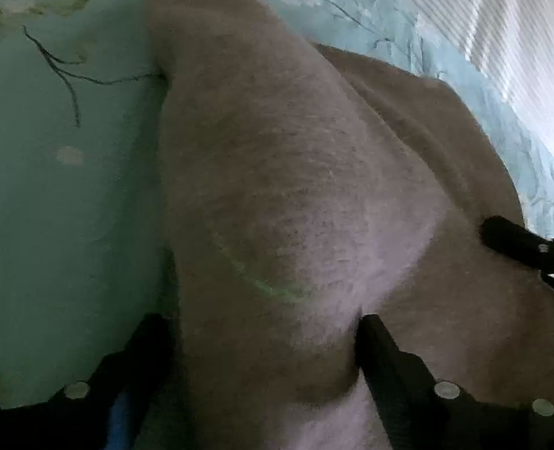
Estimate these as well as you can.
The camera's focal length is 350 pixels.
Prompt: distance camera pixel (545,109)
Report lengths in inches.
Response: It's about 21 inches away.

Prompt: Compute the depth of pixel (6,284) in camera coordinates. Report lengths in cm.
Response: Its depth is about 9 centimetres.

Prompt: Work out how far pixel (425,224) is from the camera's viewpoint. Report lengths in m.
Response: Approximately 0.16 metres.

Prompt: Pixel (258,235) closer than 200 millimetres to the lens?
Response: Yes.

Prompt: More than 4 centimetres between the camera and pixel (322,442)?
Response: Yes.

